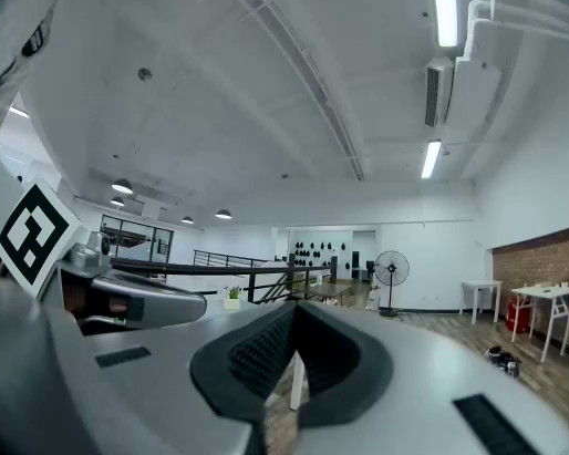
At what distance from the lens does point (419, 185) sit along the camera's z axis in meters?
3.304

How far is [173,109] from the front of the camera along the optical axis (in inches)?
93.83

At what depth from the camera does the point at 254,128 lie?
2.948 meters

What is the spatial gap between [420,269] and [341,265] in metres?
3.142

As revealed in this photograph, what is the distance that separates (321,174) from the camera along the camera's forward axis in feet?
14.775

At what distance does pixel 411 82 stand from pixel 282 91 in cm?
183.2

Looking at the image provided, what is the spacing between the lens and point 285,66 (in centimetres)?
167.6

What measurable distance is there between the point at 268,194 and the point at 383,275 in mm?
4350

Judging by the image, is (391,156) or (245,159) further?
(245,159)

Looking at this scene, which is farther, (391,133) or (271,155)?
(271,155)

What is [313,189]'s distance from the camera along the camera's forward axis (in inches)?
194.30

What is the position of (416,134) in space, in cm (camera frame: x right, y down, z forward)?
(235.3, -165.9, 221.8)

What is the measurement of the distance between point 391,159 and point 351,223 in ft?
6.058

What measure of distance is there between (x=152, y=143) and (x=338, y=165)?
4.738m

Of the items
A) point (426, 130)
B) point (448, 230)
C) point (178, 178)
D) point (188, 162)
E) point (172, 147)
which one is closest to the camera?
point (426, 130)

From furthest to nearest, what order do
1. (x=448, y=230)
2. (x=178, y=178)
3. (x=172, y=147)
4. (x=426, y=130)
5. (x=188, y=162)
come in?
(x=178, y=178) > (x=188, y=162) > (x=172, y=147) > (x=448, y=230) > (x=426, y=130)

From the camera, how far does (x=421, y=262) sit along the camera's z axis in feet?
10.022

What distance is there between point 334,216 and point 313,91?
3199 mm

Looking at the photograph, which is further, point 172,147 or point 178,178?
point 178,178

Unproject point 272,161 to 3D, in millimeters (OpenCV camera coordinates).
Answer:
(-304, -1666, 4005)

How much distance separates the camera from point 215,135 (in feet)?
10.412

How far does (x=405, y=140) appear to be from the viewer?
2448mm

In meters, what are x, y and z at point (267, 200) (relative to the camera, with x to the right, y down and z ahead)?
(-0.604, -0.927, 5.768)
